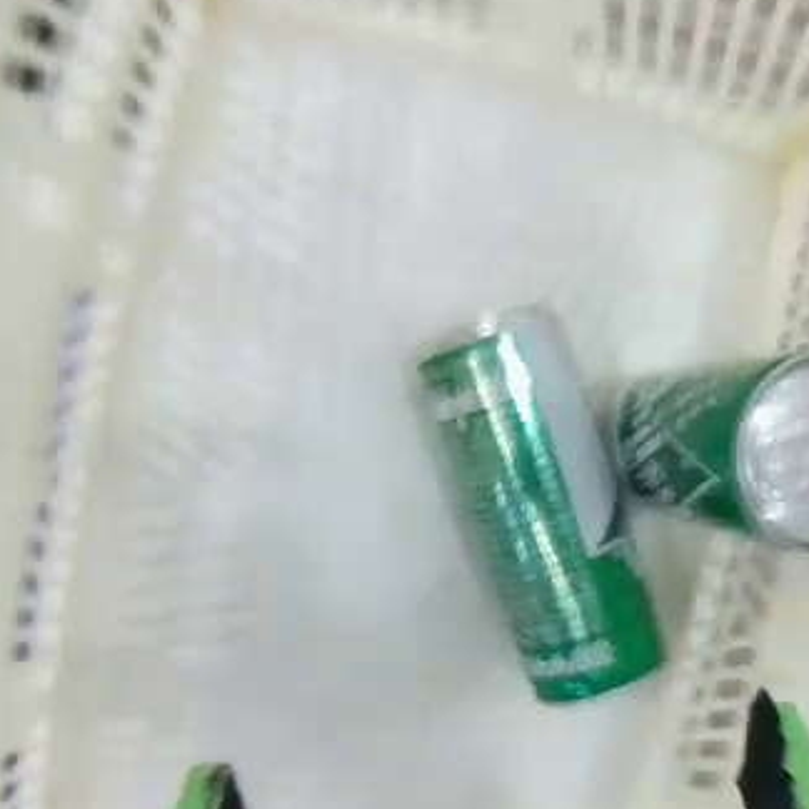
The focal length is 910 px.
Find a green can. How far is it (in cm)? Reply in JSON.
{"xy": [533, 475], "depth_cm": 29.4}
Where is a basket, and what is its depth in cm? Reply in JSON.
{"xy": [183, 163], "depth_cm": 31.0}
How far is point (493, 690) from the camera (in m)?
0.351
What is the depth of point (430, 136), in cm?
32.1
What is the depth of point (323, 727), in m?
0.344
